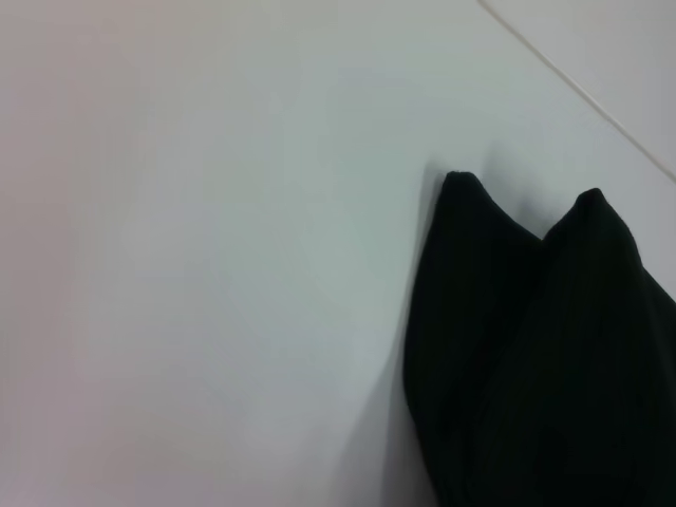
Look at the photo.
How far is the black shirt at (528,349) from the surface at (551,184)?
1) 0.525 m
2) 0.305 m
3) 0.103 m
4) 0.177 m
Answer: 3)
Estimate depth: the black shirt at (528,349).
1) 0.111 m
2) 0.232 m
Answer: 2)
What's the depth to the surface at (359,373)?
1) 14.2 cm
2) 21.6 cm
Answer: 2)
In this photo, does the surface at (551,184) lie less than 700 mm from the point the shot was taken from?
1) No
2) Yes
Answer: 2)
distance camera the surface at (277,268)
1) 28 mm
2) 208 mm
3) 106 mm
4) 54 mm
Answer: 2)
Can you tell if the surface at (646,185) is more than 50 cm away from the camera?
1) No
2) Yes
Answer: 1)
